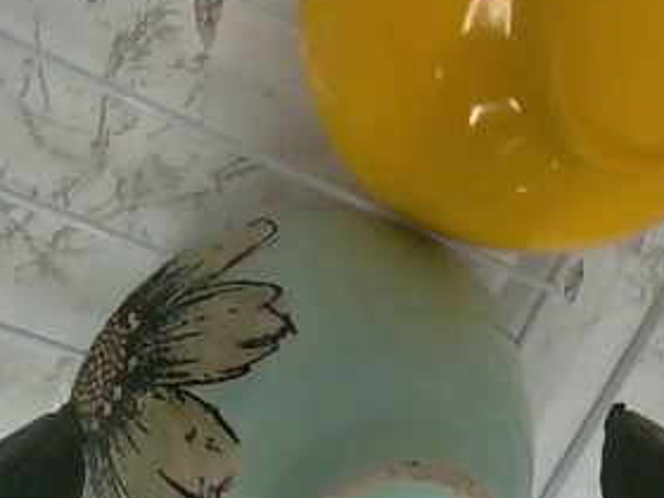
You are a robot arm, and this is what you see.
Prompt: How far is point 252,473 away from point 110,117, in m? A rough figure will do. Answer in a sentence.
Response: Between point 252,473 and point 110,117, the distance is 0.10 m.

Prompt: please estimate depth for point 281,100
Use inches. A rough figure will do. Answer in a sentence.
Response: Seen from the camera, point 281,100 lies at a depth of 9 in.

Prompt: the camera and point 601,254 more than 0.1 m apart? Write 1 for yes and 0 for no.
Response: 1

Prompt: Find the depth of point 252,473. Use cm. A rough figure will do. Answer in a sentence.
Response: Measured from the camera, point 252,473 is 18 cm away.

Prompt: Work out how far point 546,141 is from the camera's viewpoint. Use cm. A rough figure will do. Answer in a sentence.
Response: In camera coordinates, point 546,141 has a depth of 18 cm.

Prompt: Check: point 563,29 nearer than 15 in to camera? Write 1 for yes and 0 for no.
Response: 1

